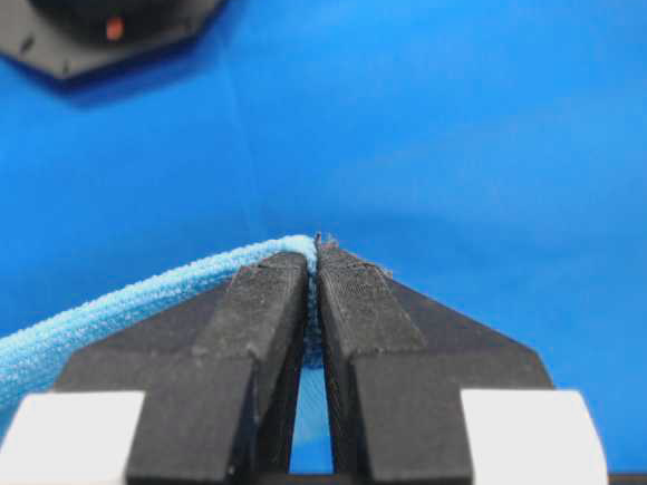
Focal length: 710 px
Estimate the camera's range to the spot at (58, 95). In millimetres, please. 366 mm
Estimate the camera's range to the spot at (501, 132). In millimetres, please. 311 mm
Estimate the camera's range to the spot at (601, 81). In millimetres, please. 315 mm
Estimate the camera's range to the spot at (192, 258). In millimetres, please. 308 mm
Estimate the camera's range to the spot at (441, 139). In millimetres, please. 314 mm
